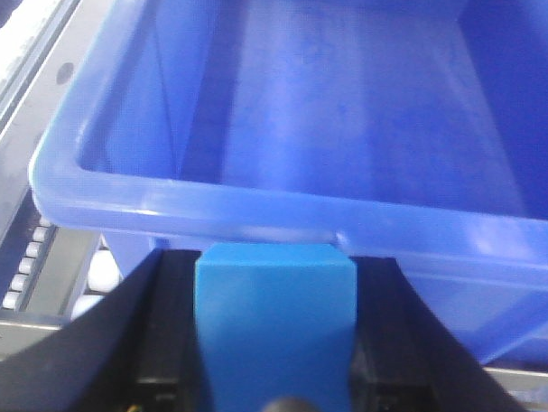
When the large blue bin seen at column 254, row 195 and the blue block seen at column 274, row 326 are compared by camera distance, the farther is the large blue bin.
In the real scene, the blue block seen at column 274, row 326 and the large blue bin seen at column 254, row 195 are separated by 90 millimetres, point to point.
The spot at column 94, row 97 sits 199 millimetres from the camera.
From the look of it, the spot at column 276, row 169 is 399 millimetres from the camera.
